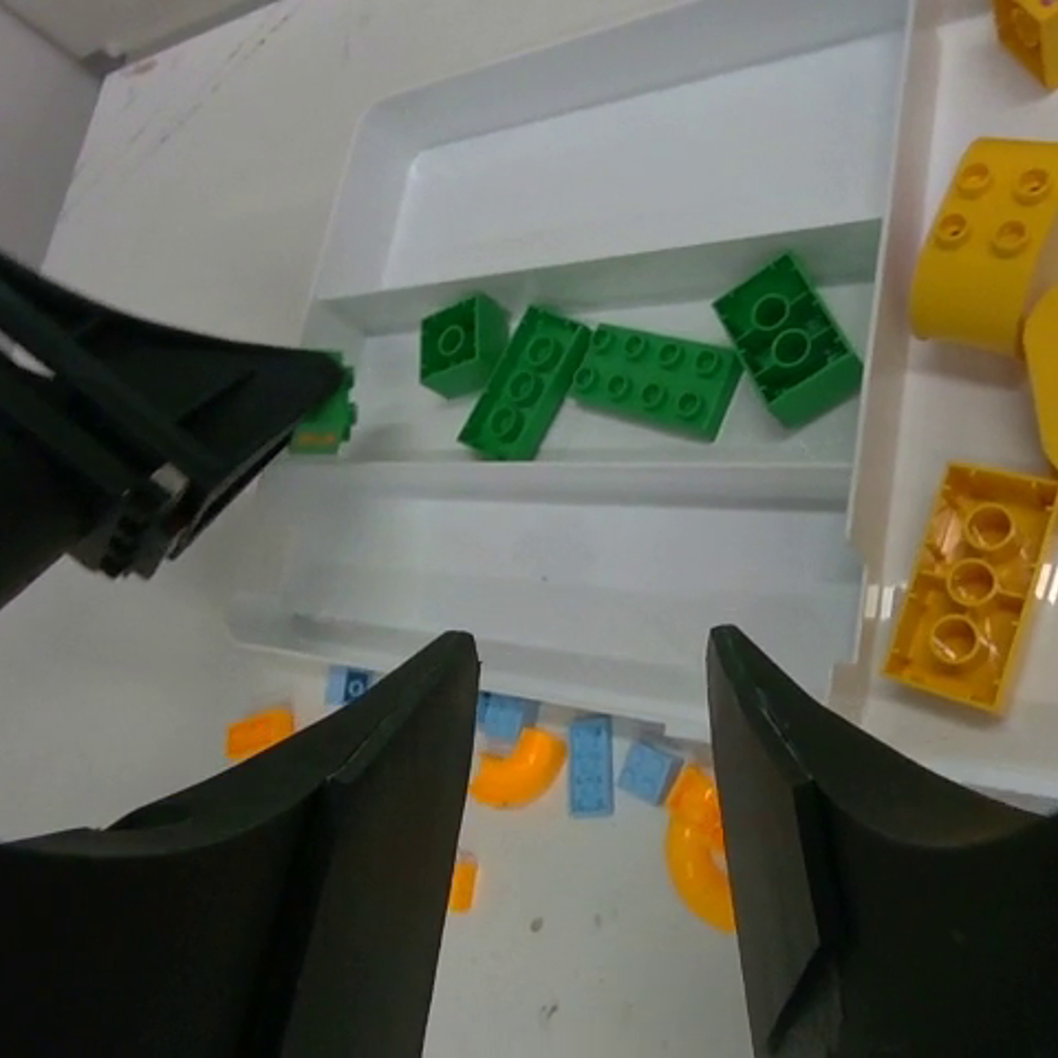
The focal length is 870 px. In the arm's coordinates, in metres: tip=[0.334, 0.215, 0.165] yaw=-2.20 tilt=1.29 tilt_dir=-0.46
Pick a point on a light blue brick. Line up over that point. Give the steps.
Light blue brick: at (589, 732)
Where the gripper would land: (836, 744)
Offset right in the image ≈ -0.085 m
Offset up in the image ≈ 0.010 m
Image right, in the arm's axes = (cos(yaw), sin(yaw)) = (cos(-2.20), sin(-2.20)) = (-0.589, -0.808)
Image up, in the arm's axes = (-sin(yaw), cos(yaw)) = (0.808, -0.589)
Move = offset right × image right + offset up × image up = -0.085 × (-0.589, -0.808) + 0.010 × (0.808, -0.589) = (0.058, 0.063) m
New position = tip + move = (0.334, 0.215) + (0.058, 0.063) = (0.392, 0.278) m
Length of the move = √(0.058² + 0.063²) = 0.086 m
Lined up to begin with (within 0.02 m)? 0.086 ≥ 0.02, so no
